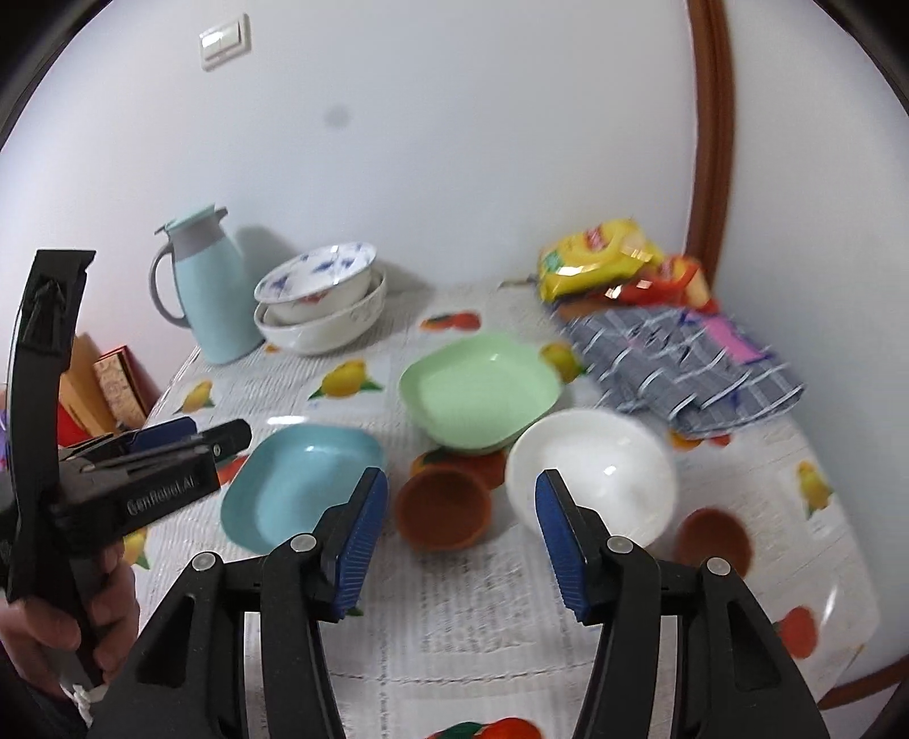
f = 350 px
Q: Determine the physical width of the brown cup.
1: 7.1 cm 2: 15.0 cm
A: 1
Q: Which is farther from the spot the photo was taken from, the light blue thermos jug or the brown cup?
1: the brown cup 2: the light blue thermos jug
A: 2
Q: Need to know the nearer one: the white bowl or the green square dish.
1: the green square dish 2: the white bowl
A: 2
